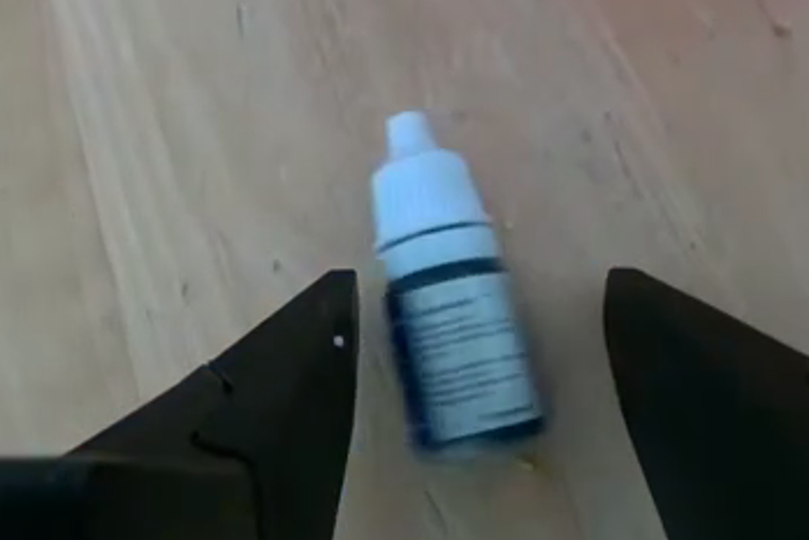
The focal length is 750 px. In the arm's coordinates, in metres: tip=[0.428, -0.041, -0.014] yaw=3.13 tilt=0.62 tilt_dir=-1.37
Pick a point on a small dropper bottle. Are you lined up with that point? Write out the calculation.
Small dropper bottle: pixel (446, 318)
Spot straight below the gripper: (478, 296)
Gap right in the image ≈ -0.003 m
Gap up in the image ≈ -0.004 m
Image right, in the arm's axes = (cos(yaw), sin(yaw)) = (cos(3.13), sin(3.13)) = (-1.000, 0.012)
Image up, in the arm's axes = (-sin(yaw), cos(yaw)) = (-0.012, -1.000)
Move = gap right × image right + gap up × image up = -0.003 × (-1.000, 0.012) + (-0.004) × (-0.012, -1.000) = (0.003, 0.004) m
Target = tip + move = (0.428, -0.041) + (0.003, 0.004) = (0.431, -0.037) m
Length of the move = √(0.003² + 0.004²) = 0.005 m
Lined up (within 0.02 m)? 0.005 < 0.02, so yes
